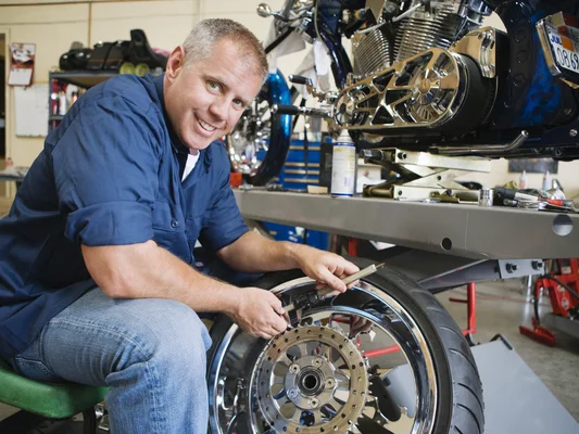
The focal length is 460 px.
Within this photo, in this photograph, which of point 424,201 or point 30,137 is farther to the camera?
point 30,137

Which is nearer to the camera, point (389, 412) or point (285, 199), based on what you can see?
point (389, 412)

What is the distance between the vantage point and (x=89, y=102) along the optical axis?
3.03 ft

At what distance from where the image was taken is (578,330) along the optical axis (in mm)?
2306

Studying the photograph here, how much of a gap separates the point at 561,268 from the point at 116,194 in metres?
2.60

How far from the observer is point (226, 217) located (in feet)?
4.34

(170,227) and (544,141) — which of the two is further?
(544,141)

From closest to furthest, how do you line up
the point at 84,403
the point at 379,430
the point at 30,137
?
the point at 84,403
the point at 379,430
the point at 30,137

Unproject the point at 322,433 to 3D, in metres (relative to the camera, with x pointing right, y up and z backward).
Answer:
(0.07, -0.46, -0.99)

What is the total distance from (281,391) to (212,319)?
1.00 feet

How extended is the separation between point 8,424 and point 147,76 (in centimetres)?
87

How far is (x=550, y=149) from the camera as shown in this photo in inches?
56.3

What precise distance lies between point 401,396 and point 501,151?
0.81 m

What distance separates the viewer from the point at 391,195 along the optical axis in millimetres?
1507

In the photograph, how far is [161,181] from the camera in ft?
3.43

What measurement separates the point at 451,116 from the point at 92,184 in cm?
97

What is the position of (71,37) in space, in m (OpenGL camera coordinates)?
(-2.72, 2.24, -5.74)

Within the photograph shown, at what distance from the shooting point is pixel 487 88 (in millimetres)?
1309

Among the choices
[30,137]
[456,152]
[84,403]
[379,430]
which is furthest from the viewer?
[30,137]

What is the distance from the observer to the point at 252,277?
130 centimetres

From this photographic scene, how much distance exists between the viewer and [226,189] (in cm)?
134

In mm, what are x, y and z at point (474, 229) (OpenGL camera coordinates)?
(417, -28, -1045)

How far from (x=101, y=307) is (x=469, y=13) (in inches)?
52.8
